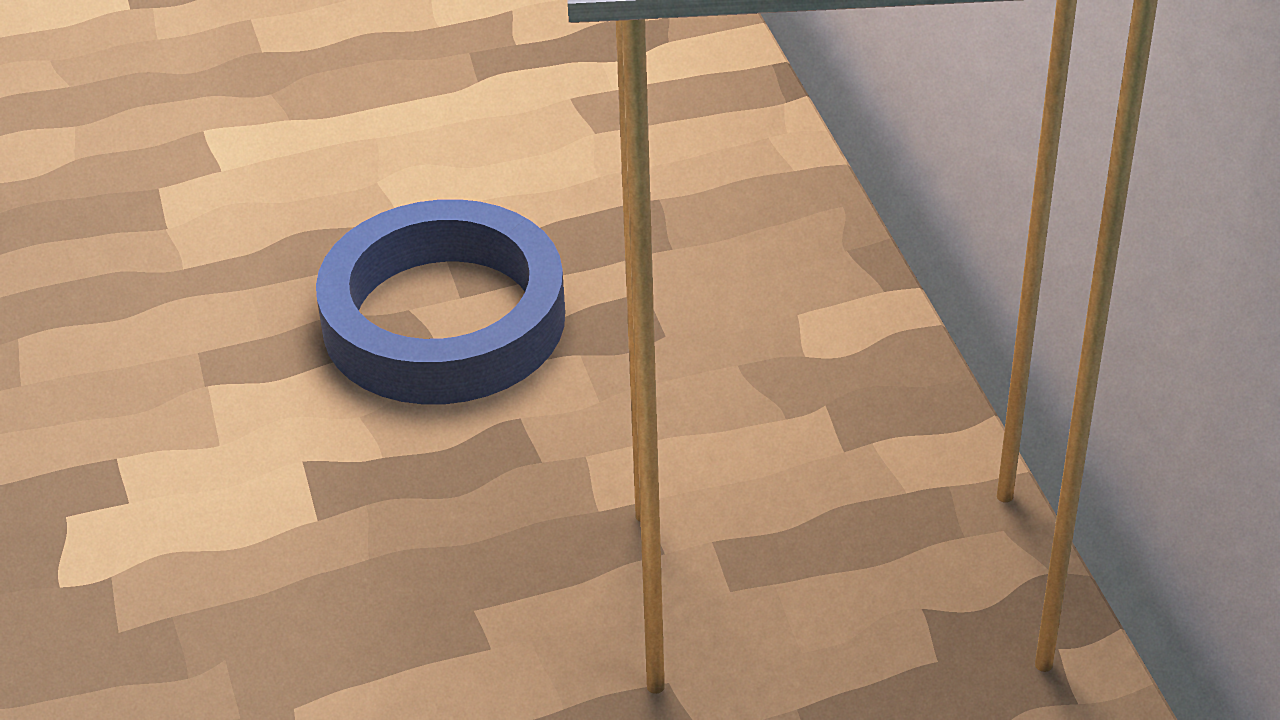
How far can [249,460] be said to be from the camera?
2.979 feet

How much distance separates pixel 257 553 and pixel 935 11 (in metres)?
0.363

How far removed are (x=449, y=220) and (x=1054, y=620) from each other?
0.328 metres

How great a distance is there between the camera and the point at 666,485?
89.2 centimetres

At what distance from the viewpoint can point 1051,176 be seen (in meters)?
0.769

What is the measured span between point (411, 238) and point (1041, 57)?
11.32 inches

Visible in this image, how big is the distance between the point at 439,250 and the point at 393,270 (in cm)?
2.2

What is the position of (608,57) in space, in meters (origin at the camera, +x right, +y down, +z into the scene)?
(-0.015, -0.148, 1.102)

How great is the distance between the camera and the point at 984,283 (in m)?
0.971

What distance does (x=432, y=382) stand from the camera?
36.22 inches

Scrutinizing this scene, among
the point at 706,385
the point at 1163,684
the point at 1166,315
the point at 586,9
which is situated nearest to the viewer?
the point at 586,9

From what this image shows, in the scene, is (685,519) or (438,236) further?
(438,236)

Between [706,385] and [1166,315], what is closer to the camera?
[1166,315]

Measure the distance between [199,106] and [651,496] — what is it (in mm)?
432

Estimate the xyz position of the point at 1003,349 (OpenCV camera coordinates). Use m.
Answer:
(0.156, -0.004, 0.966)

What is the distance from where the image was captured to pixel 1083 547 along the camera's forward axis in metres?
0.925

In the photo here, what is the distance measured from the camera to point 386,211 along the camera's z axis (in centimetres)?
98.2

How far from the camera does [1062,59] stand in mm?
735

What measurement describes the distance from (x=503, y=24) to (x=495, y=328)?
0.252 metres

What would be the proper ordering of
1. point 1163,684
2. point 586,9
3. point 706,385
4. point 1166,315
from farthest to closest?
1. point 706,385
2. point 1163,684
3. point 1166,315
4. point 586,9

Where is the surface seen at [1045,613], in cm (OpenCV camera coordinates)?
(14.4, 9.0, 79.9)

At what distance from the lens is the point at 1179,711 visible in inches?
34.04
